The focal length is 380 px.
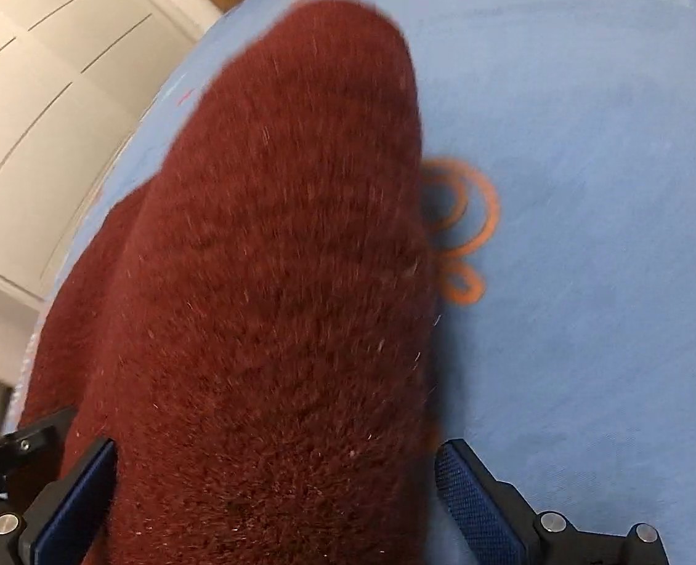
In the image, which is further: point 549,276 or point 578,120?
point 578,120

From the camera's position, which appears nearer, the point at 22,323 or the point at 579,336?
the point at 579,336

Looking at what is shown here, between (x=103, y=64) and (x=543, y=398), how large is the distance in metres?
1.591

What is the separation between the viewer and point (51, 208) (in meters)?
0.873

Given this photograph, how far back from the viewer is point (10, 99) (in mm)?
723

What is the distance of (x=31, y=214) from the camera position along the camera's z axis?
31.96 inches

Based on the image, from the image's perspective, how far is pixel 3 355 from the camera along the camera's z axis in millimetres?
1056

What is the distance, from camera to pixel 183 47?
4.700 ft

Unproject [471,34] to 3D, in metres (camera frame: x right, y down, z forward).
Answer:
(0.115, -0.216, 0.268)

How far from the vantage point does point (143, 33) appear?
1.218 metres

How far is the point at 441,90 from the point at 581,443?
0.766 feet

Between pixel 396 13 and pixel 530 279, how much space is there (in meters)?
0.380

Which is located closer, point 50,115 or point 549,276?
point 549,276

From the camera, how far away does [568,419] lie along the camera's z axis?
10.2 centimetres

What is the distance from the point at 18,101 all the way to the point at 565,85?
133.9 centimetres

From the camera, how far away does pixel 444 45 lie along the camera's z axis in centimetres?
27.5

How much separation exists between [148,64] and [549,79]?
1599mm

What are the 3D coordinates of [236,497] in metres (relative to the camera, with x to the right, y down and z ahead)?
(-0.023, 0.046, 0.069)

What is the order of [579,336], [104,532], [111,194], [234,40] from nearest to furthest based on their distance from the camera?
1. [104,532]
2. [579,336]
3. [111,194]
4. [234,40]

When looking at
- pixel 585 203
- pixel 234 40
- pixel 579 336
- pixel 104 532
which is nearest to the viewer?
pixel 104 532

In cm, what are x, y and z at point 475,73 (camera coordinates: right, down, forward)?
(9.7, -15.1, 23.6)

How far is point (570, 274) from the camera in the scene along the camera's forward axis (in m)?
0.128

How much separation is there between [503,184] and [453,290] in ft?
0.210
